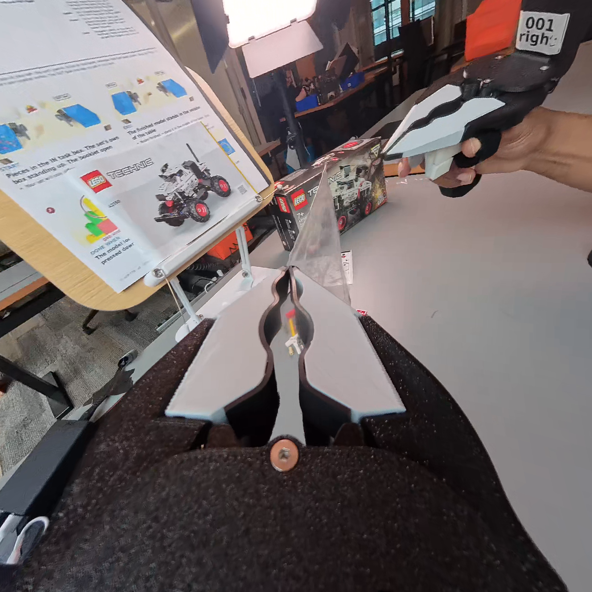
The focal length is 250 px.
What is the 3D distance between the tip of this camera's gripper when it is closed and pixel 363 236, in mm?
415

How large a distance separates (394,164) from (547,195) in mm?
354

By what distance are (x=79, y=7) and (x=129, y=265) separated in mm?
337

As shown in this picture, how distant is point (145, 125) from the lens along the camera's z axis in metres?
0.32

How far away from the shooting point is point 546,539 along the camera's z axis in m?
0.17

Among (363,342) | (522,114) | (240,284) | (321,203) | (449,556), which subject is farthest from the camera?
(240,284)

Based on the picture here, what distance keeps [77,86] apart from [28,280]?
4.398 ft

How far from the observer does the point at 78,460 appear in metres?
0.32

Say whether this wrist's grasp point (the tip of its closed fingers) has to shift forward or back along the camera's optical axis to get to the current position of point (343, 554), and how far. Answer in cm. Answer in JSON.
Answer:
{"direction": "back", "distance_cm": 11.3}

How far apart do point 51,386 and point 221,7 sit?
2018mm

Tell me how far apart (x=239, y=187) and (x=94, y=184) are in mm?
180

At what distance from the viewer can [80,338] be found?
6.496ft

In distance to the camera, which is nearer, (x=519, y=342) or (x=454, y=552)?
(x=454, y=552)

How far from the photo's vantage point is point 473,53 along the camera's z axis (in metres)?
1.95

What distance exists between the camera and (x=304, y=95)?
297.5 centimetres

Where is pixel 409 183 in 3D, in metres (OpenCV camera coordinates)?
(0.295, -0.291, 0.643)

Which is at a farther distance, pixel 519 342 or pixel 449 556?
pixel 519 342

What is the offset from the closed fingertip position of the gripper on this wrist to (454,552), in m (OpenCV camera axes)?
(0.025, 0.056, -0.113)

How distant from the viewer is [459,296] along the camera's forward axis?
0.34m

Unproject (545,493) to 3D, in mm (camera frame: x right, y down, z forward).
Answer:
(186, 148, 185)

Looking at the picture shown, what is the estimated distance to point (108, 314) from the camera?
2144 millimetres

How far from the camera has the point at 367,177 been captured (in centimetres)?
53.3

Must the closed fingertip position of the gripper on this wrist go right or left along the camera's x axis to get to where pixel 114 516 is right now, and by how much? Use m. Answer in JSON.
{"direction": "left", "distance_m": 0.032}

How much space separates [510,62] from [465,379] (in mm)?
306

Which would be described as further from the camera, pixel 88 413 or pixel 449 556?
pixel 88 413

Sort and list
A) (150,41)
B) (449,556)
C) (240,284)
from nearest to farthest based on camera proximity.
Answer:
(449,556) → (150,41) → (240,284)

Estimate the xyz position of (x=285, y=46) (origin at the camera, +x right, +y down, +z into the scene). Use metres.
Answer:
(-0.024, -0.549, 0.546)
